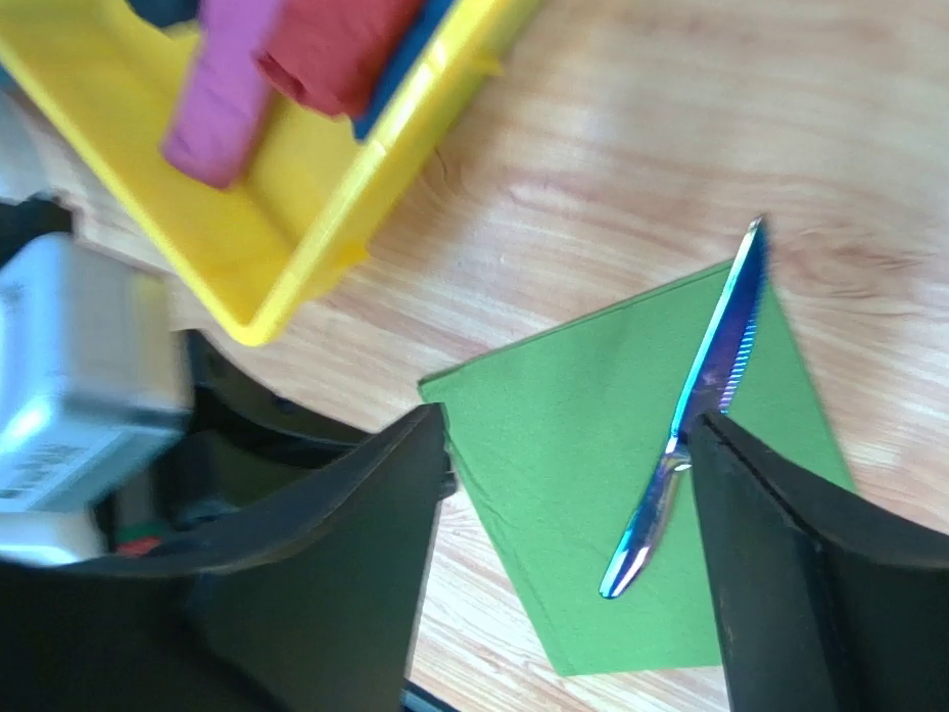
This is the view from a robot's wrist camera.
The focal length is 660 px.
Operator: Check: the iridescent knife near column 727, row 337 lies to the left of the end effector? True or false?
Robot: false
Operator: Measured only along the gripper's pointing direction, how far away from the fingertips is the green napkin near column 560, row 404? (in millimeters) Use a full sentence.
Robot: Only counting the approach direction, the green napkin near column 560, row 404 is forward of the fingertip plane by 110 mm.
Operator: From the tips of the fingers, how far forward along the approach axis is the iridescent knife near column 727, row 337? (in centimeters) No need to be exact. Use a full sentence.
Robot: The approach depth from the fingertips to the iridescent knife near column 727, row 337 is about 11 cm.
